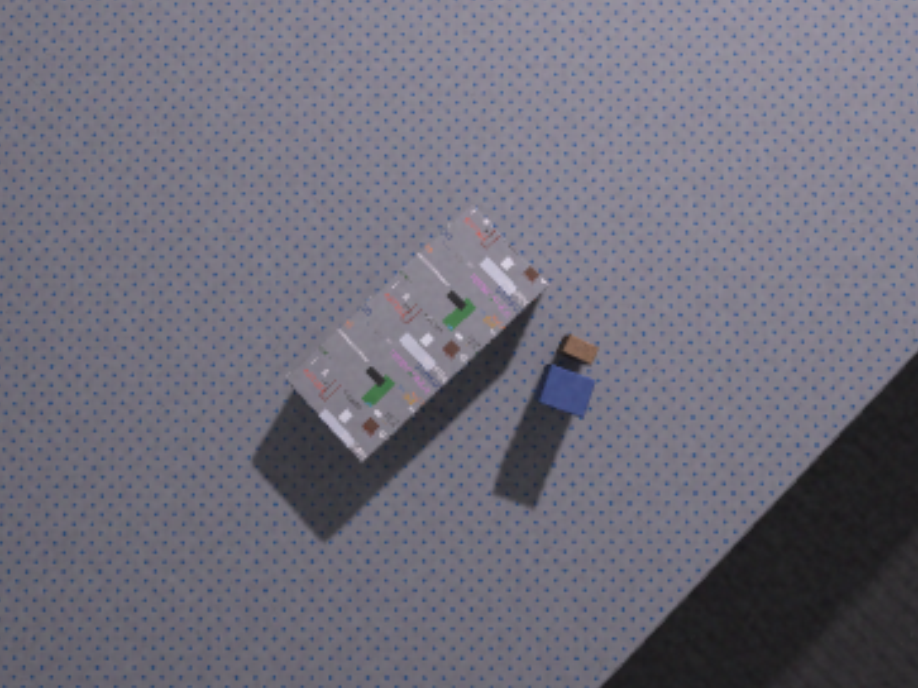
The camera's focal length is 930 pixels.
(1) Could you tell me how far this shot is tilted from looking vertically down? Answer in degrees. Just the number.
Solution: 2
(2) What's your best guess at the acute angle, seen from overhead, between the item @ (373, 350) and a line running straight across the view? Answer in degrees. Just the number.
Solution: 43
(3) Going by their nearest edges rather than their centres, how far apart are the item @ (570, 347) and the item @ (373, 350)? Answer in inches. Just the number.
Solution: 1.2
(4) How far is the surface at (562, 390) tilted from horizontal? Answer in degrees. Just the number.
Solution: 1
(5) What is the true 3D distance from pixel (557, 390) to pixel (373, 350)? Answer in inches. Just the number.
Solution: 4.5
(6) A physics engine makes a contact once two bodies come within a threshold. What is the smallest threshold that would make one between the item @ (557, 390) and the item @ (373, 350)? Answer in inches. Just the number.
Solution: 1.4
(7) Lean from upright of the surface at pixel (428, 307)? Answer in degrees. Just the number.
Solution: 90
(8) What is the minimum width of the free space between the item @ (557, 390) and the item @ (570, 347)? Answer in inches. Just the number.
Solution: 0.3
